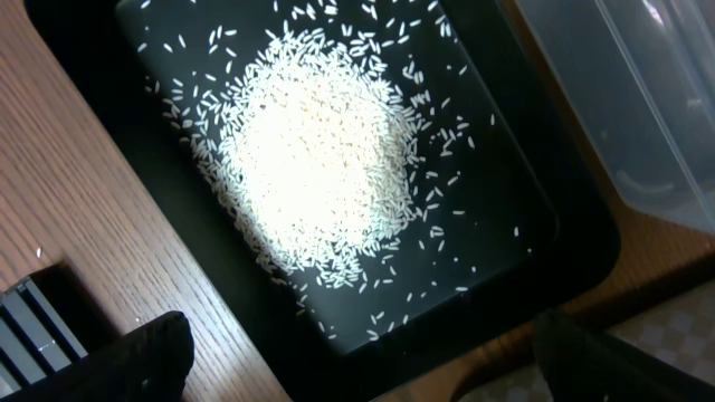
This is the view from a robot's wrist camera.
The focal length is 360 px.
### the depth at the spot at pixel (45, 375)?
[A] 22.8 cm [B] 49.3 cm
A

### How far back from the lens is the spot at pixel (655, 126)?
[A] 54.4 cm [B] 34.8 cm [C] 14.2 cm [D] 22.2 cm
C

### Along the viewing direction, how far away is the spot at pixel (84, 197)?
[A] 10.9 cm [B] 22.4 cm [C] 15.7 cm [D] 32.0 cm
B

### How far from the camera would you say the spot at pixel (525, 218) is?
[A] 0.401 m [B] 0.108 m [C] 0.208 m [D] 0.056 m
C

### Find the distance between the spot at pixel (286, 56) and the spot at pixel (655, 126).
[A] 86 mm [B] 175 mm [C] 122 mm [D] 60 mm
B

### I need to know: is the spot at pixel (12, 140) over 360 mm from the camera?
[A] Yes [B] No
B

